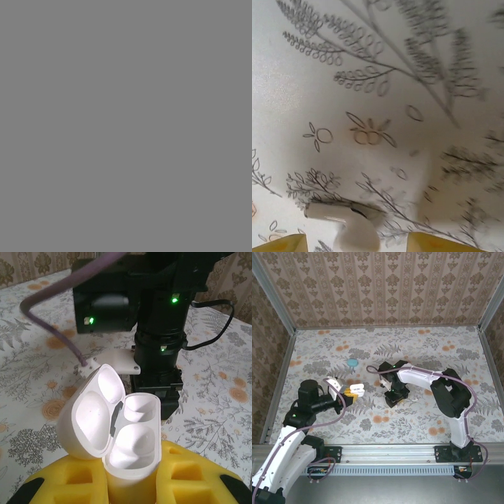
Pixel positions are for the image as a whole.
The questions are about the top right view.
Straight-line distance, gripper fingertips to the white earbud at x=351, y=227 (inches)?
approx 0.4 in
